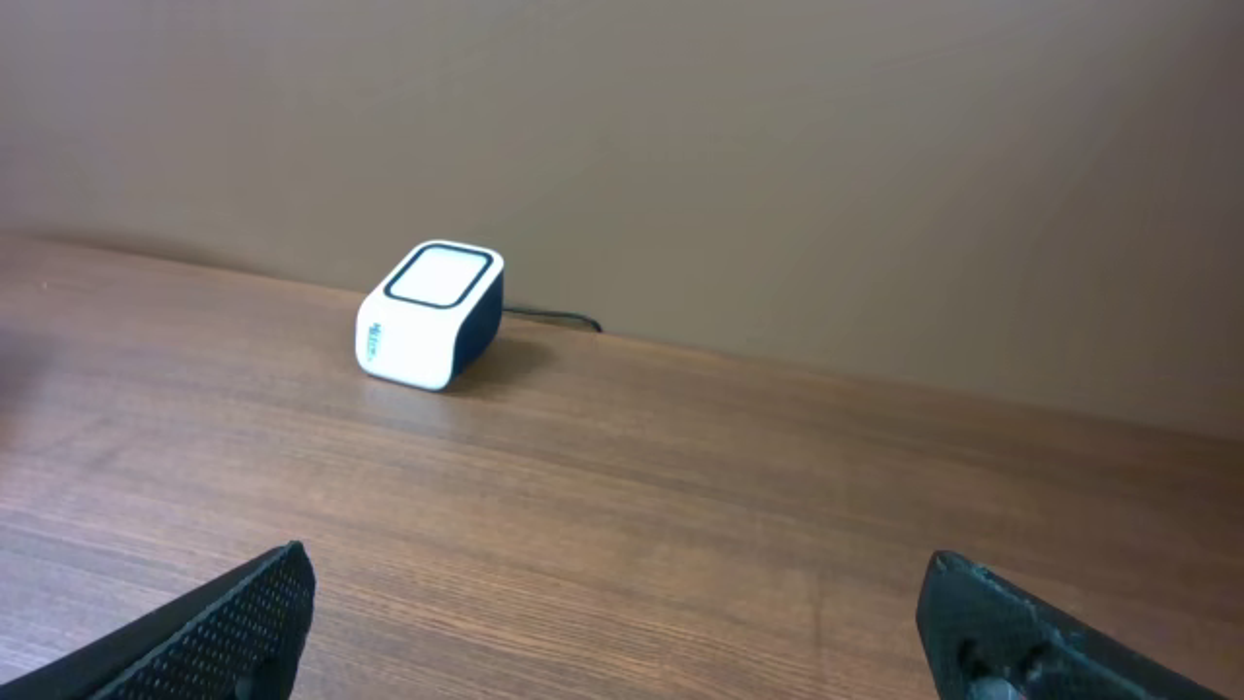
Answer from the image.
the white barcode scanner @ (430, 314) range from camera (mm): 495
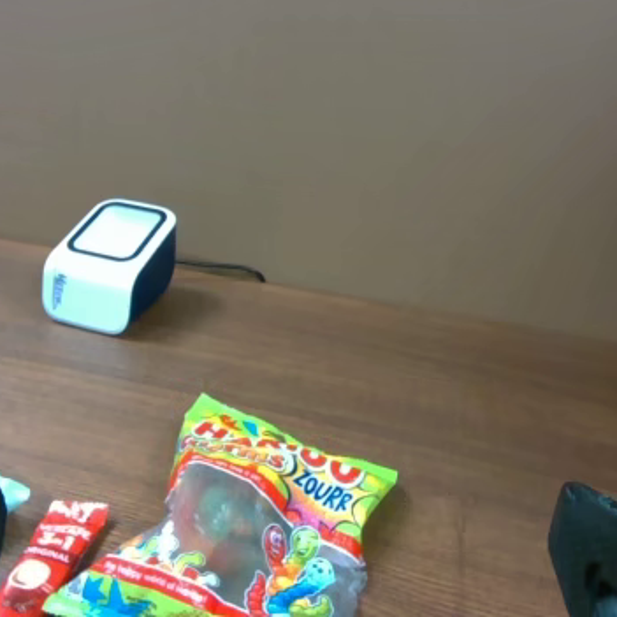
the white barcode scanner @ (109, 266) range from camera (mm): 494
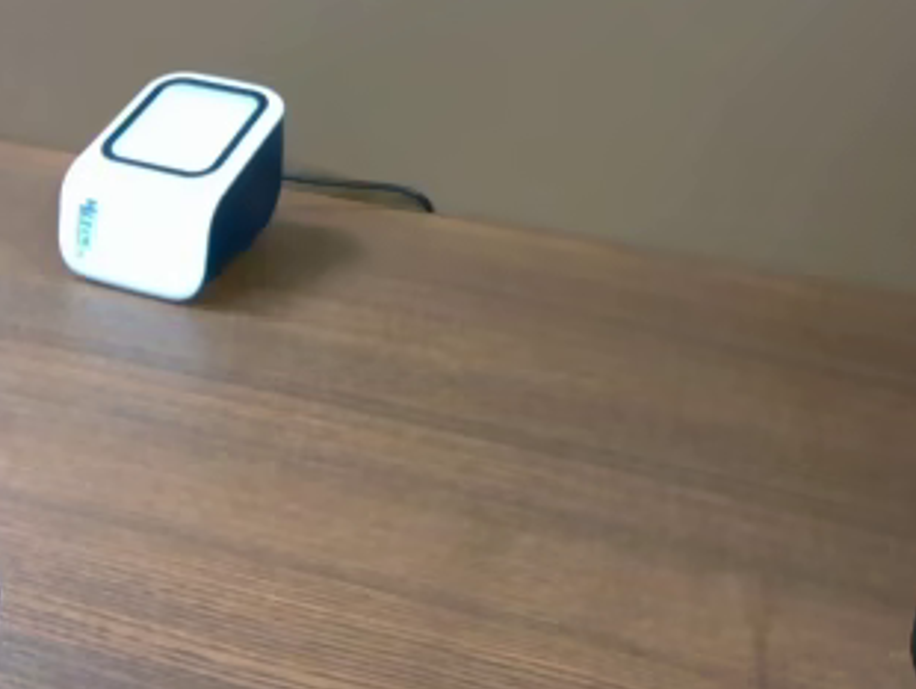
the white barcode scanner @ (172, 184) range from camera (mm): 495
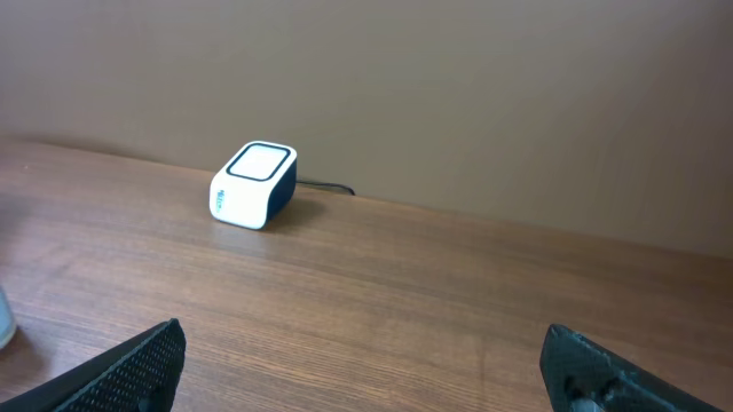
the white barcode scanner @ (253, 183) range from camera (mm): 495
